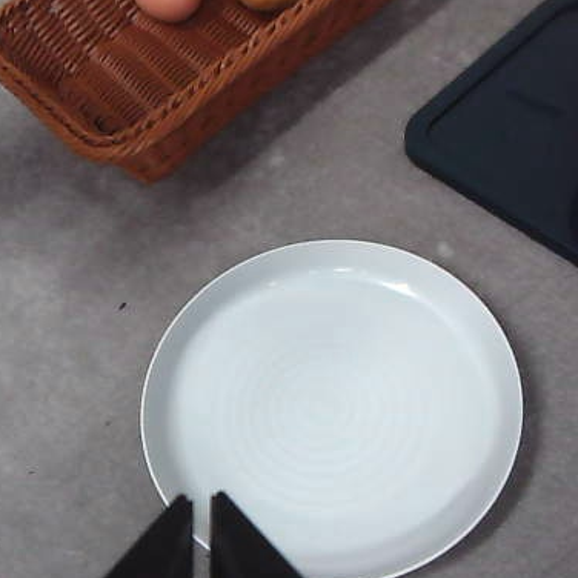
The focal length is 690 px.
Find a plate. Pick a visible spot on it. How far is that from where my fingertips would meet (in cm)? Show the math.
Where the fingertips would meet: at (203, 516), depth ≈ 12.3 cm
Plate: at (334, 386), depth ≈ 35.8 cm
Ahead = object depth − fingertip depth = 35.8 − 12.3 = 23.5 cm
Right of the fingertips ≈ 6.9 cm
Down from the fingertips ≈ -1.1 cm
Distance = √(ahead² + right² + down²) = √(23.5² + 6.9² + (-1.1)²) = 24.5 cm
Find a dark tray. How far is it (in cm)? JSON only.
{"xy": [509, 136], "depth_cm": 39.9}
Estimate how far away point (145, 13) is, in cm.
51.5
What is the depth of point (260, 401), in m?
0.365
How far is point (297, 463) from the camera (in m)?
0.345
